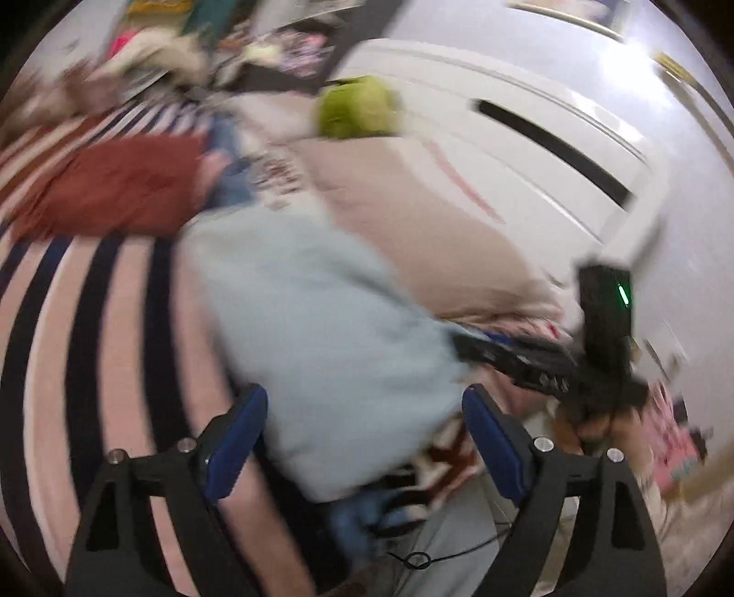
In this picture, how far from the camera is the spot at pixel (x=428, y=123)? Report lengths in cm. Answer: 75.5 cm.
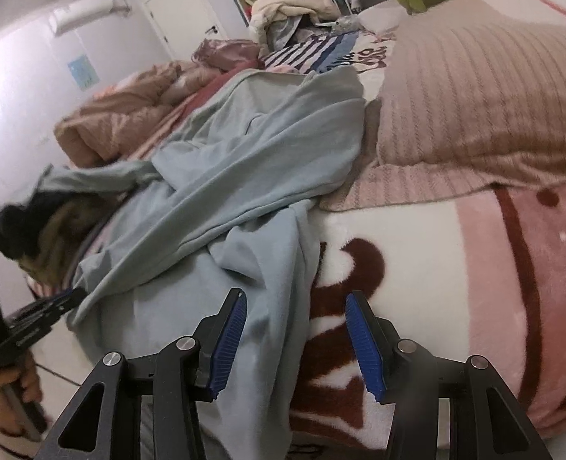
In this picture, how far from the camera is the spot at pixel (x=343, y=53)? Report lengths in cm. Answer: 58.1 cm.
